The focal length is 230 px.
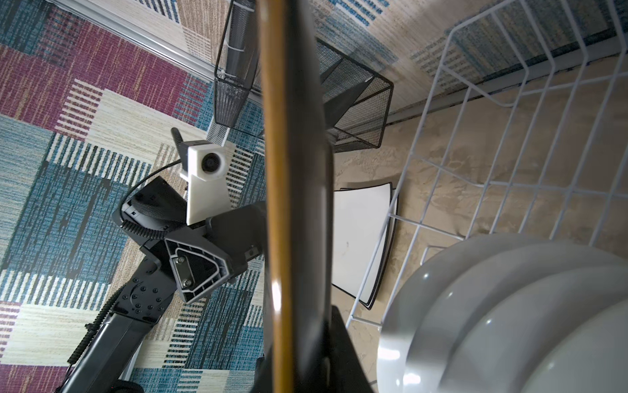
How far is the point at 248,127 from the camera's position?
738mm

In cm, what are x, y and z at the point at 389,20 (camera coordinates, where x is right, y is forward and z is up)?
(11.5, 34.2, 25.2)

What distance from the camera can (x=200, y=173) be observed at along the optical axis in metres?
0.230

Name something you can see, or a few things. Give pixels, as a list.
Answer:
- plate (306, 169)

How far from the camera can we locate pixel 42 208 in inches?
21.43

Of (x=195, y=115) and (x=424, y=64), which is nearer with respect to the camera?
(x=424, y=64)

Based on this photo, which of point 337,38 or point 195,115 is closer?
point 337,38

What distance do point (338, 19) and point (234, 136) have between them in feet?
1.529

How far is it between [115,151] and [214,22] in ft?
1.372

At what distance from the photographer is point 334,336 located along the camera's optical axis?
73 millimetres

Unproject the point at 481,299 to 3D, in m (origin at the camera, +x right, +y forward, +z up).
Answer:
(0.098, 0.135, -0.056)

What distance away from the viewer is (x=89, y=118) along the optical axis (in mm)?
569

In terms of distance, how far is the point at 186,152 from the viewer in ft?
0.738

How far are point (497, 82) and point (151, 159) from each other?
2.631ft

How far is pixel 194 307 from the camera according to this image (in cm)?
70.4

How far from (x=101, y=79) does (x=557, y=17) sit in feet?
2.941

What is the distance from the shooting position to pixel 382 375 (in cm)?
17.2

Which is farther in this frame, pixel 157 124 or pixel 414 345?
pixel 157 124
